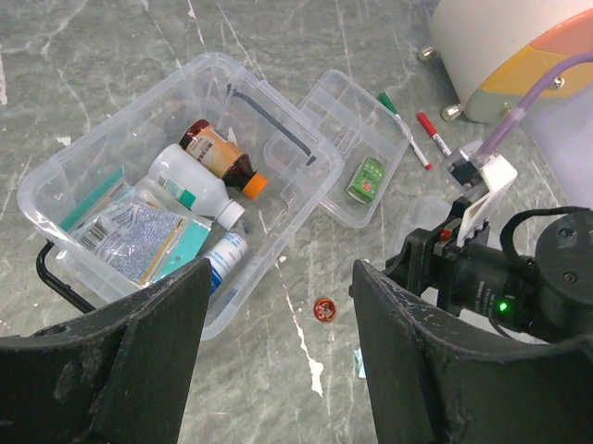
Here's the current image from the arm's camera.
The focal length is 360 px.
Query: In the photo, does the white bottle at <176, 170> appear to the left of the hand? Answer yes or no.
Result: yes
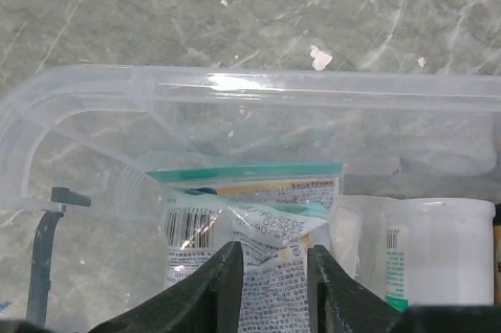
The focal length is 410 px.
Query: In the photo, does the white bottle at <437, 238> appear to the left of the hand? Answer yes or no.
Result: no
